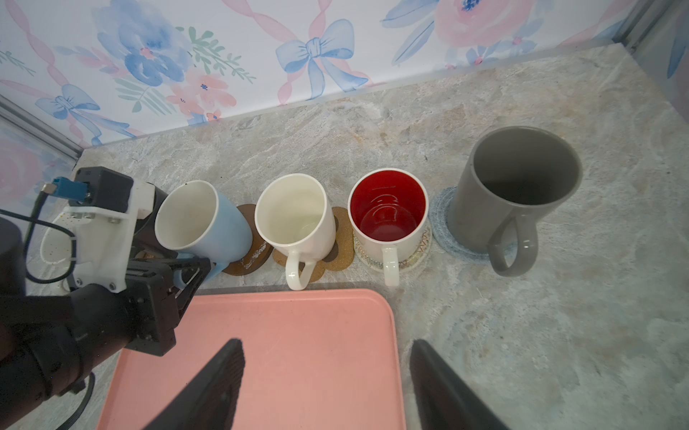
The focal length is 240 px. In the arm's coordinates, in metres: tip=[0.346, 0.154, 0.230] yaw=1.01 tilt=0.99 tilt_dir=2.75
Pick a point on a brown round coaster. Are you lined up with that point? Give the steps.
Brown round coaster: pixel (250, 255)
Spot straight below the gripper: (374, 358)
Error right in the picture ≈ -0.177 m
Error up in the picture ≈ 0.125 m
Picture right, in the arm's axes = (cos(yaw), sin(yaw)) = (cos(1.01), sin(1.01)) = (0.532, 0.847)
Picture up, in the arm's axes = (-sin(yaw), cos(yaw)) = (-0.847, 0.532)
Move = error right * picture right + error up * picture up = -0.177 * (0.532, 0.847) + 0.125 * (-0.847, 0.532) = (-0.200, -0.083) m
New position = tip + move = (0.346, 0.154) + (-0.200, -0.083) = (0.146, 0.071) m
Distance to move = sqrt((-0.200)^2 + (-0.083)^2) = 0.217 m
Lined up (within 0.02 m)? 0.217 >= 0.02, so no
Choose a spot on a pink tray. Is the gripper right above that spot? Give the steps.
Pink tray: pixel (298, 316)
Spot straight below the gripper: (374, 358)
Error right in the picture ≈ -0.096 m
Error up in the picture ≈ 0.044 m
Picture right, in the arm's axes = (cos(yaw), sin(yaw)) = (cos(1.01), sin(1.01)) = (0.532, 0.847)
Picture up, in the arm's axes = (-sin(yaw), cos(yaw)) = (-0.847, 0.532)
Move = error right * picture right + error up * picture up = -0.096 * (0.532, 0.847) + 0.044 * (-0.847, 0.532) = (-0.088, -0.058) m
New position = tip + move = (0.346, 0.154) + (-0.088, -0.058) = (0.258, 0.096) m
Distance to move = sqrt((-0.088)^2 + (-0.058)^2) = 0.105 m
Lined up (within 0.02 m)? 0.105 >= 0.02, so no
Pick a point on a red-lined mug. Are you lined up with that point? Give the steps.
Red-lined mug: pixel (388, 212)
Spot straight below the gripper: (374, 358)
Error right in the picture ≈ 0.032 m
Error up in the picture ≈ 0.160 m
Picture right, in the arm's axes = (cos(yaw), sin(yaw)) = (cos(1.01), sin(1.01)) = (0.532, 0.847)
Picture up, in the arm's axes = (-sin(yaw), cos(yaw)) = (-0.847, 0.532)
Move = error right * picture right + error up * picture up = 0.032 * (0.532, 0.847) + 0.160 * (-0.847, 0.532) = (-0.118, 0.112) m
New position = tip + move = (0.346, 0.154) + (-0.118, 0.112) = (0.228, 0.266) m
Distance to move = sqrt((-0.118)^2 + 0.112^2) = 0.163 m
Lined up (within 0.02 m)? 0.163 >= 0.02, so no
